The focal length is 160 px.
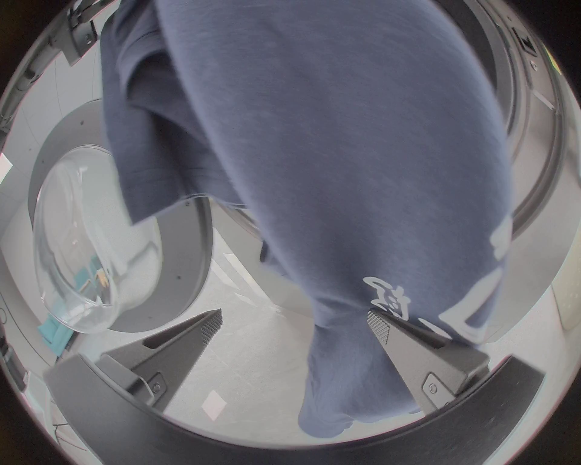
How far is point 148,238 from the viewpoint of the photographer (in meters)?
0.185

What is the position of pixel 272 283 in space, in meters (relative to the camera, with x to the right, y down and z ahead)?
(-0.043, 0.121, 0.358)

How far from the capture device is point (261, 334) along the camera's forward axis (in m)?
0.412

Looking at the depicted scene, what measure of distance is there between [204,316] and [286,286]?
0.266 m

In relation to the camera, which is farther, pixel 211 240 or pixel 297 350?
pixel 297 350

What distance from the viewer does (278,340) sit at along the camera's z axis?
37.9 centimetres

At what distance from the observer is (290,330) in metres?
0.395

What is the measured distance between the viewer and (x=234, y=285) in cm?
65.3

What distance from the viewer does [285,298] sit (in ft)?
1.249

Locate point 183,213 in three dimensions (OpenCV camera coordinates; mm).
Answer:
(-155, -26, 200)

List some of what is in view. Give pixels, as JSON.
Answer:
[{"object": "cloth", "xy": [339, 151]}]

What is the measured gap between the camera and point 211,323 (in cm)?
8.2

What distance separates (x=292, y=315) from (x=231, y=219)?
334 mm

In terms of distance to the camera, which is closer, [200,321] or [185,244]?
[200,321]

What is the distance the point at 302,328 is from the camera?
387 mm

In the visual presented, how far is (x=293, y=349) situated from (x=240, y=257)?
0.893 ft

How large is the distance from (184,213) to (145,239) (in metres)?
0.075

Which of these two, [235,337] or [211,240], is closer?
[211,240]
